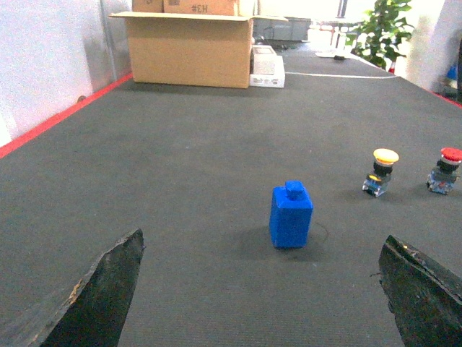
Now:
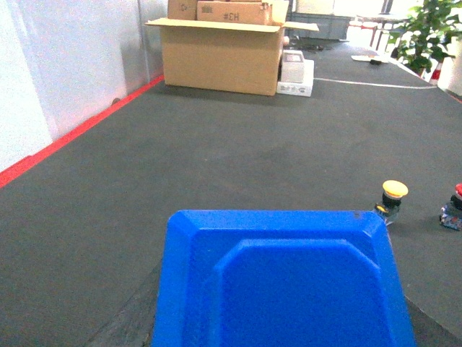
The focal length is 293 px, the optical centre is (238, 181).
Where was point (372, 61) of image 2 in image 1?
[335, 56]
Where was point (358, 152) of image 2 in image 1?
[338, 133]
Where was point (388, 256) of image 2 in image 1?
on the gripper
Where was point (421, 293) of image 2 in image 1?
[425, 253]
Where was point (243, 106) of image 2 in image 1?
[218, 98]
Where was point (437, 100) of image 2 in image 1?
[402, 87]
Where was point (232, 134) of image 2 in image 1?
[210, 124]
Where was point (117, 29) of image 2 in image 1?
[78, 21]
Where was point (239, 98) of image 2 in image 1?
[212, 92]
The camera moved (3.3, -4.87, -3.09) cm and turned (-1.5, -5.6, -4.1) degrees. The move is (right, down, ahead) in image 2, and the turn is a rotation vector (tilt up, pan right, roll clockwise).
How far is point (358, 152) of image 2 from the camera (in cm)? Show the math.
Match in image 1: (338, 133)
Lens distortion: small
With the camera's turn undone = (338, 133) rotated by (1.5, 5.6, 4.1) degrees = (375, 132)
Shift in y = 132 − 152 = -20 px
Pixels from centre = 132 − 181 = -49 px
Depth = (focal length × move down − pixels from centre × move ahead) / shift = (293 × (-4.87) − (-49) × (-3.09)) / (-20) = (-1426.91 − 151.41) / (-20) = -1578.32 / (-20) = 78.9 cm
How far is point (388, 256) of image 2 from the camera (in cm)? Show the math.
Match in image 1: it moves with the camera, so can't triangulate
Depth by eye ≈ 6.8 cm
